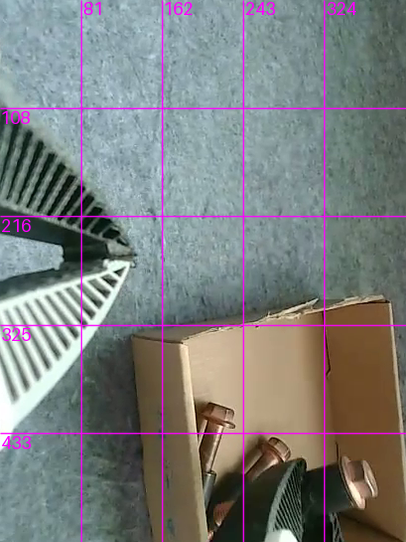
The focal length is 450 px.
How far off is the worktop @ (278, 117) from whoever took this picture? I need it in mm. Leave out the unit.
310
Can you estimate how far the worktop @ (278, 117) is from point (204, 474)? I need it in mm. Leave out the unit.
230
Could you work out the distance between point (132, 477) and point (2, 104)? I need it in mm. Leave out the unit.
199
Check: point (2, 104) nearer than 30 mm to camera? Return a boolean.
False
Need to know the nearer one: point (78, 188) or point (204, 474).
point (78, 188)
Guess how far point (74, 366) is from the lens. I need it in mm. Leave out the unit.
215
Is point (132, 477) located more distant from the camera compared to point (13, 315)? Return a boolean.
True
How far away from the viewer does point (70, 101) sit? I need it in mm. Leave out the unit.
226
